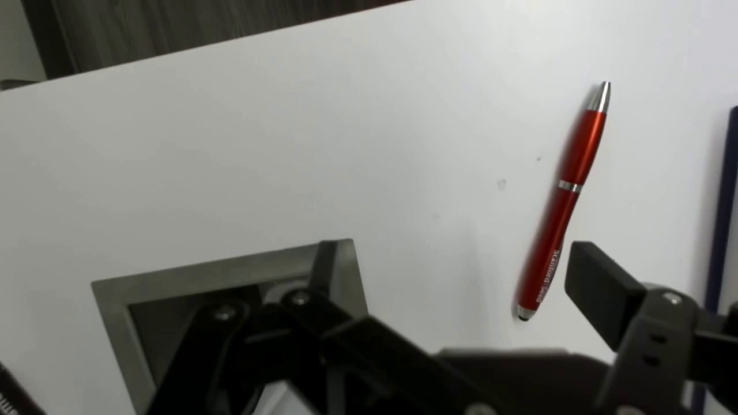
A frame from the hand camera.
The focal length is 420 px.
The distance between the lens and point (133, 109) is 234 mm.
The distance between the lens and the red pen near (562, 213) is 228 mm.
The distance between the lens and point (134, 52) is 1082 mm.
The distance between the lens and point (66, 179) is 246 mm.
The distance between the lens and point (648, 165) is 233 mm.
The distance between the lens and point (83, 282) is 261 mm.
